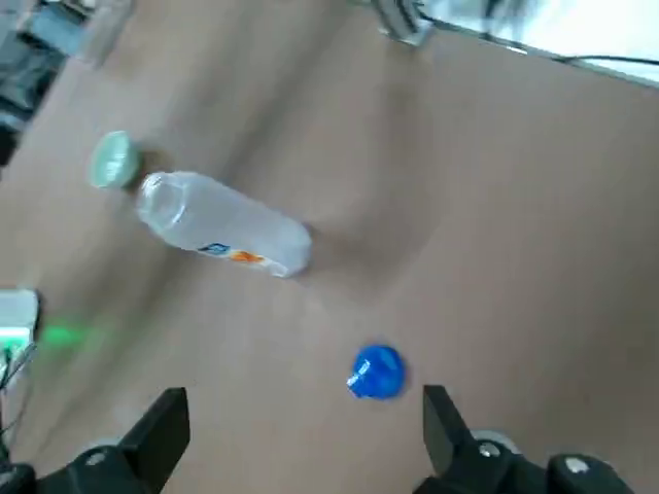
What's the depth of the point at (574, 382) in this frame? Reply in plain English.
Approximately 38.4 centimeters.

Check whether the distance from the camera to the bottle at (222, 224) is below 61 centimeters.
Yes.

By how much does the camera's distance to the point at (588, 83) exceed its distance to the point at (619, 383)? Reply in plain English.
Approximately 8.6 centimeters.

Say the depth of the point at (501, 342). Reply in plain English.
About 42.8 centimeters from the camera.

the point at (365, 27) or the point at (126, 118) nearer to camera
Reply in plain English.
The point at (365, 27) sits closer.

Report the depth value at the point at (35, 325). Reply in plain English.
Somewhere near 97.9 centimeters.

